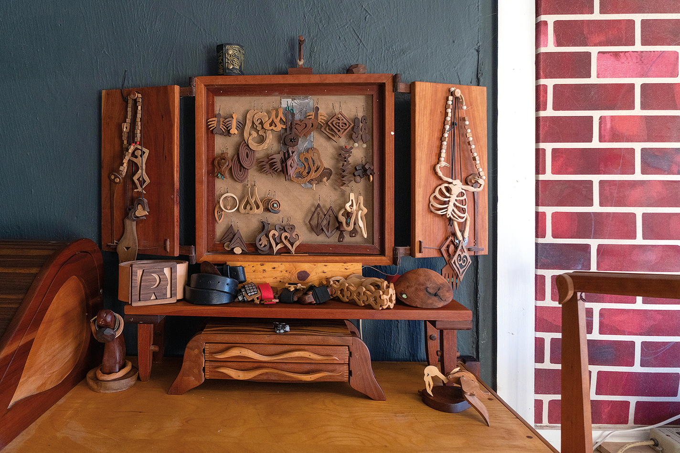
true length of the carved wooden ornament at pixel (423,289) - 10.4 cm
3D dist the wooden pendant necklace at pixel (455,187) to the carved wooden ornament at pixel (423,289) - 21.6 cm
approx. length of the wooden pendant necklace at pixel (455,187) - 38.7 cm
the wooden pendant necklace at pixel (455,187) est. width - 9.3 cm
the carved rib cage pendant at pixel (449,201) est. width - 7.2 cm
